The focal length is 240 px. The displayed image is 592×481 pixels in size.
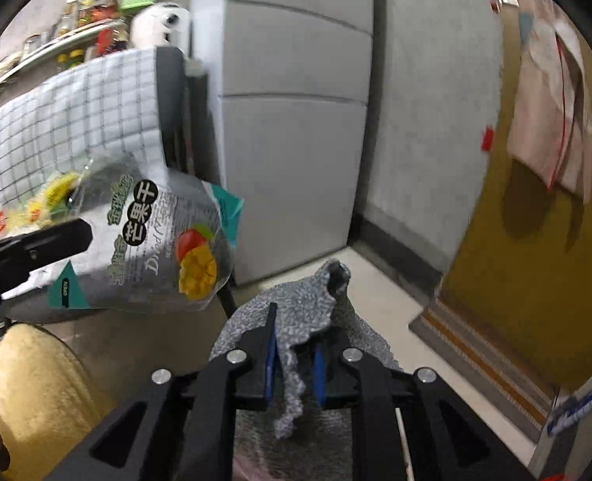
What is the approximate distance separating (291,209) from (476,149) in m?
0.616

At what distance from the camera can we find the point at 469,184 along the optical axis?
0.585m

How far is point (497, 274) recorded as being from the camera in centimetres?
52.5

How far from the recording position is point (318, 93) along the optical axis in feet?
1.952

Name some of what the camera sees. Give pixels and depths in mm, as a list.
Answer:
- crumpled grey sheet (312,297): 99 mm

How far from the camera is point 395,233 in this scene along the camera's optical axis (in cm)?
89.3

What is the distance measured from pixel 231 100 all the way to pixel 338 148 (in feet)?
1.250

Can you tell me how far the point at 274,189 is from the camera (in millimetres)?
685

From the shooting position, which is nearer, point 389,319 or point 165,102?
point 165,102

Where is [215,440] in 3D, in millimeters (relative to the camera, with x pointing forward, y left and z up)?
(38, 18, -45)

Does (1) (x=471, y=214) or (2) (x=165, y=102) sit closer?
(2) (x=165, y=102)

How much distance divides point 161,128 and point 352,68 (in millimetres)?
577

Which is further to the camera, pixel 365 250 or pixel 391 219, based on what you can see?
pixel 365 250

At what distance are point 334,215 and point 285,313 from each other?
0.820 metres

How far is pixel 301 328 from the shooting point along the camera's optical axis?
3.39 inches

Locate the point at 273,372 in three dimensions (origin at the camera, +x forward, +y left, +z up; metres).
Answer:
(0.070, 0.007, -0.043)

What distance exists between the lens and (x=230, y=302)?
1.042 ft

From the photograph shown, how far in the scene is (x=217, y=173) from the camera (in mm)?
620
